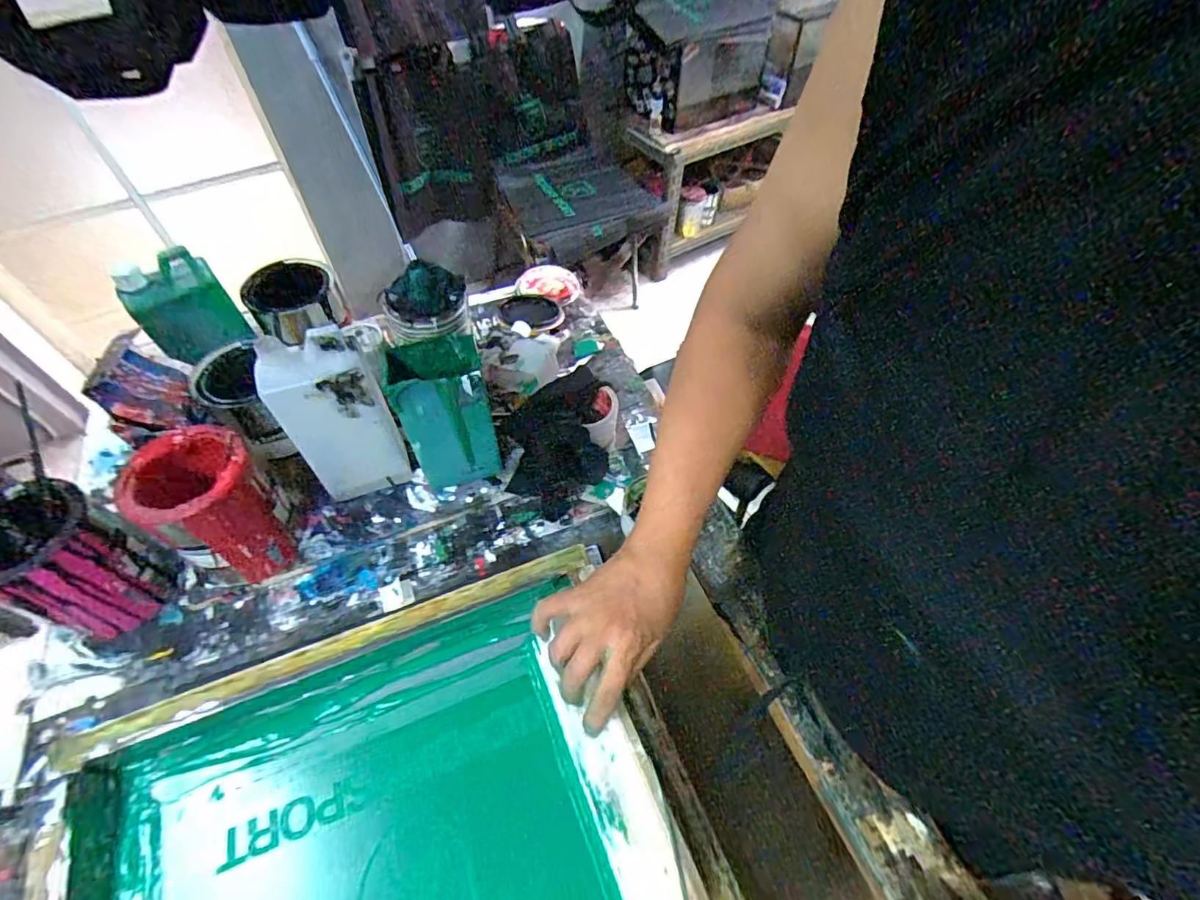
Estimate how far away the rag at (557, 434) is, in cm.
71.7
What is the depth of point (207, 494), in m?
0.51
